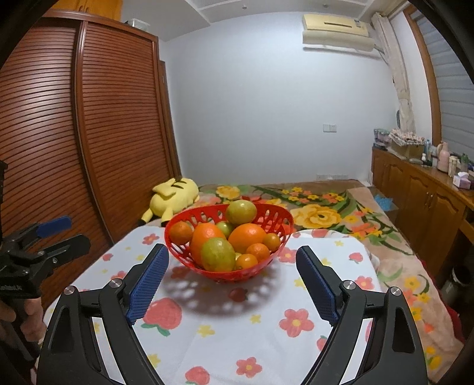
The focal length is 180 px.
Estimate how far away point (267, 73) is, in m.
1.712
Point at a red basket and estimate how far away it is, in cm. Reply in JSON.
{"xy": [274, 218], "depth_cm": 39.5}
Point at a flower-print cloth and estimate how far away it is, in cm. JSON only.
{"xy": [259, 330], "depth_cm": 22.3}
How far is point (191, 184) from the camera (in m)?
1.301
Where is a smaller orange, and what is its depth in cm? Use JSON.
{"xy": [246, 261], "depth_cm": 27.2}
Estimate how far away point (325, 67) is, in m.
1.490
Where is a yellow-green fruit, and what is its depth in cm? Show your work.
Location: (218, 254)
Edges: (200, 254), (235, 254)
Apparent span = 235 - 200 = 35 px
True span ≈ 5.4 cm
Distance from the camera = focal length * true span / apparent span = 180 * 5.4 / 35 = 27.8 cm
